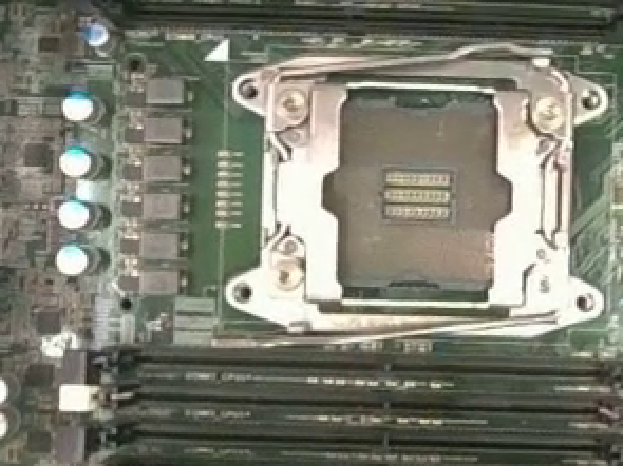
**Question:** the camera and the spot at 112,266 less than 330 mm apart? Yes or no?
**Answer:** Yes

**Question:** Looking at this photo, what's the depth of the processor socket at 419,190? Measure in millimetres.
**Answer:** 226 mm

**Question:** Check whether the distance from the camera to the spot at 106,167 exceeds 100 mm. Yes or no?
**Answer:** Yes

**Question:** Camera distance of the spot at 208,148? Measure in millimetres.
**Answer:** 235 mm

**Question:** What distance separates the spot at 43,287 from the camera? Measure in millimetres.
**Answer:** 238 mm

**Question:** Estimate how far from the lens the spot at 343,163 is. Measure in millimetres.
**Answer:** 228 mm

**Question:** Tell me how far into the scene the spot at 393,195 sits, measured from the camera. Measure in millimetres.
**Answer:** 227 mm

